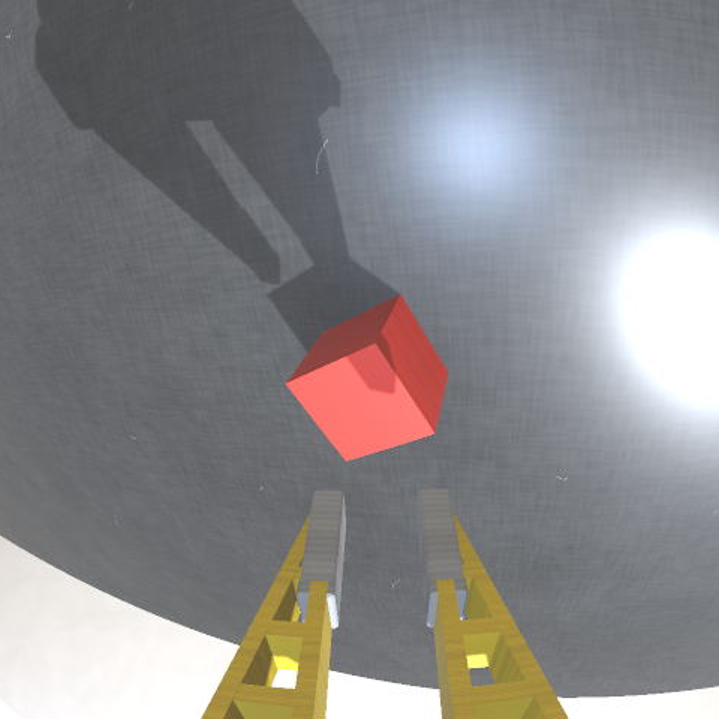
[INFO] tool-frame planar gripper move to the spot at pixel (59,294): Left: 18.1 cm / up: 3.1 cm.
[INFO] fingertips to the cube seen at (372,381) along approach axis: 3.9 cm.
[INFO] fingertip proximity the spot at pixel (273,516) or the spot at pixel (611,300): The spot at pixel (611,300).
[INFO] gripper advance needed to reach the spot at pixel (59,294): 12.1 cm.
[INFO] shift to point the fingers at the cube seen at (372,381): Left: 0.3 cm / up: 1.8 cm.
